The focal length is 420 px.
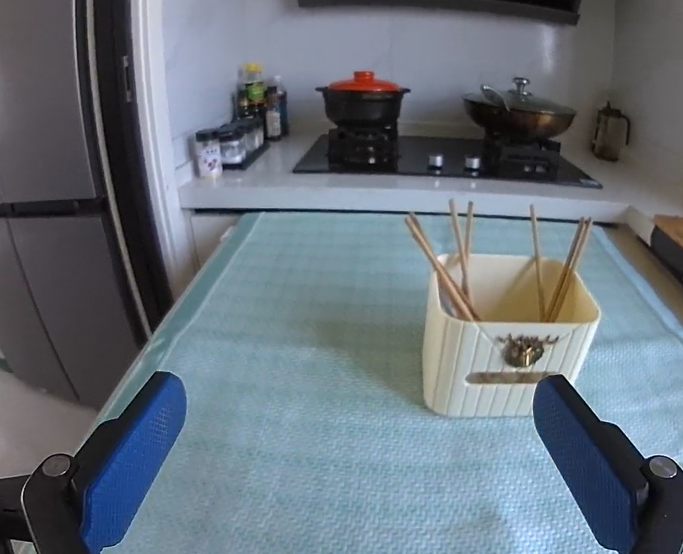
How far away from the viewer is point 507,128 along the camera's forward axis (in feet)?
3.041

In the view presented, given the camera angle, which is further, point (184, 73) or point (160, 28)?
point (184, 73)

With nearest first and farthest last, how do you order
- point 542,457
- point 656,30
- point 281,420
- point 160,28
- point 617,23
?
point 542,457
point 281,420
point 160,28
point 656,30
point 617,23

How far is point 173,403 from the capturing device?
0.345 ft

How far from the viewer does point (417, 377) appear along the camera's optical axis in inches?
18.02

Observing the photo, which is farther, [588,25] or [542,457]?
[588,25]

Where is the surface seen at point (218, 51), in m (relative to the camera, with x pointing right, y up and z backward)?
(-0.346, 0.616, -0.994)

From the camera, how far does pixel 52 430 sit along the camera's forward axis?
1191 mm

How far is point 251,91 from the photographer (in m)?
1.138

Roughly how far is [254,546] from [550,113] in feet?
3.371

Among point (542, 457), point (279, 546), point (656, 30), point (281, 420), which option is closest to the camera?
point (279, 546)

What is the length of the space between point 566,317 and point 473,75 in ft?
3.518

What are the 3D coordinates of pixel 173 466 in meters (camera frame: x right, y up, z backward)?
(-0.163, -0.184, -0.351)

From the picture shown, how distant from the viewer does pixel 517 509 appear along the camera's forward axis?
0.985 feet

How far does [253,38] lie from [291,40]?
0.132 m

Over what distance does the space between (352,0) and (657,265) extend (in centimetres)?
107.5

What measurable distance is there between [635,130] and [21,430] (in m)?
2.382

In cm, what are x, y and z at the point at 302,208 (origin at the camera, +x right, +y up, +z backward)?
(-8.3, 14.3, -86.6)

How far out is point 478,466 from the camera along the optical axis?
1.129 feet

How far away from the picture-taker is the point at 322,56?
3.963 ft

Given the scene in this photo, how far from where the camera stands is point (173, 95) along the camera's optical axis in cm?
80.1

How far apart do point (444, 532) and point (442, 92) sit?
126.3 centimetres

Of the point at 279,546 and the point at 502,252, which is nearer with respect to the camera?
the point at 279,546
